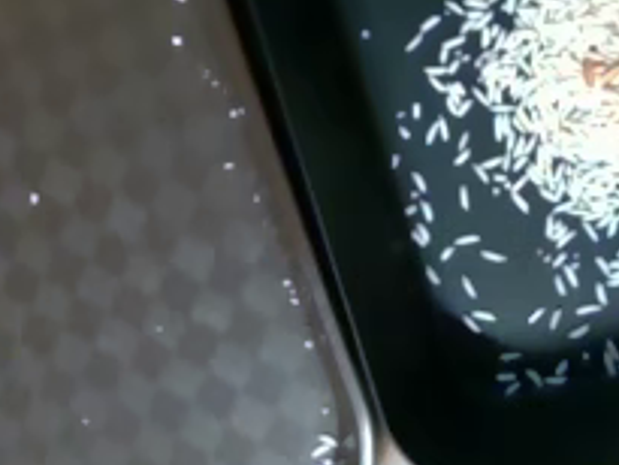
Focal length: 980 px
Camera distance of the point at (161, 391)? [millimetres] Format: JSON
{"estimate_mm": 321}
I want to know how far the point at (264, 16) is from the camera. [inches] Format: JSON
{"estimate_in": 10.2}
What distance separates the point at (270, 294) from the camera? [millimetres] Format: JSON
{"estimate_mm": 300}
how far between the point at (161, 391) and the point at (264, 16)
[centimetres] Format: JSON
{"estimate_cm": 12.8}
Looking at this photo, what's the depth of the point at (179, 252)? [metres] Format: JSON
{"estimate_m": 0.308}
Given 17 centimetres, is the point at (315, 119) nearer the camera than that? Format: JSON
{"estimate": false}
